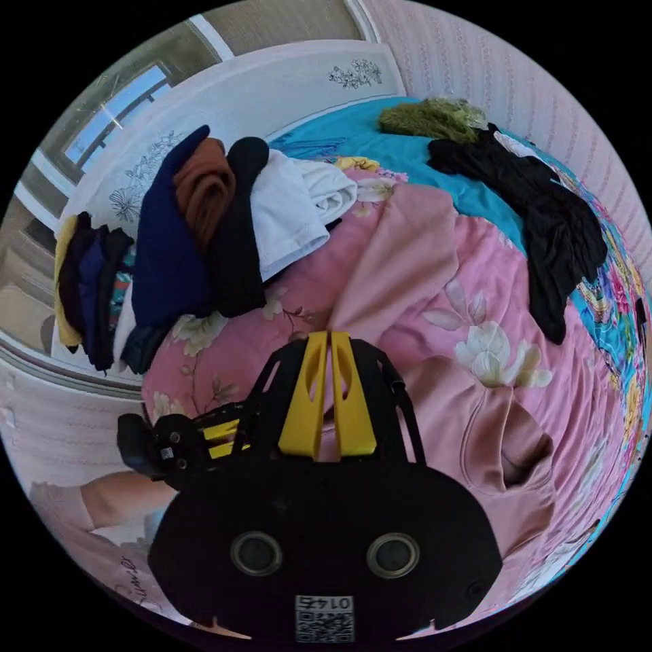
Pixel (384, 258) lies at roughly twenty-six centimetres from the camera.
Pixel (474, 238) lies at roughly twenty-four centimetres from the camera.
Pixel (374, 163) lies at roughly thirty-five centimetres from the camera.
